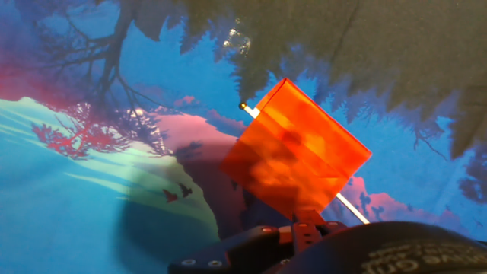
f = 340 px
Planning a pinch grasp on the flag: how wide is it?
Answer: 5.6 inches.
